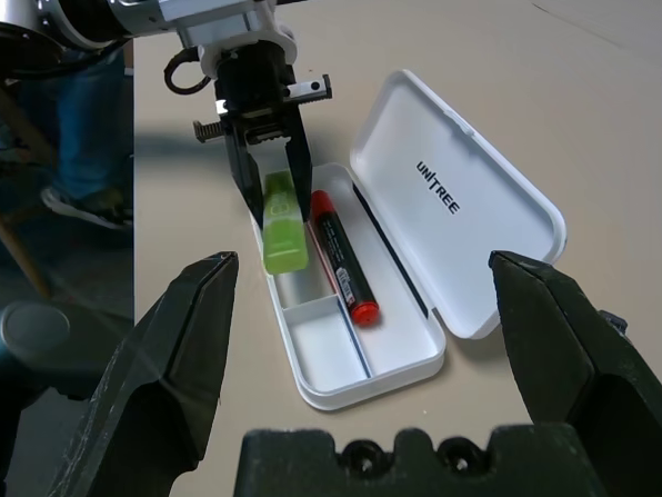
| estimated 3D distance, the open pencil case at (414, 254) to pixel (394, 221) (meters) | 0.034 |
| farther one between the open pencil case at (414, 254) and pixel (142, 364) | open pencil case at (414, 254) |
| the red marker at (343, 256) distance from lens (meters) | 0.291 |
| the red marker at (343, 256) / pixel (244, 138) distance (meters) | 0.105 |
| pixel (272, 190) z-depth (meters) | 0.301 |
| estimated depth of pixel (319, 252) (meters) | 0.306 |
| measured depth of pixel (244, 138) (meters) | 0.297 |
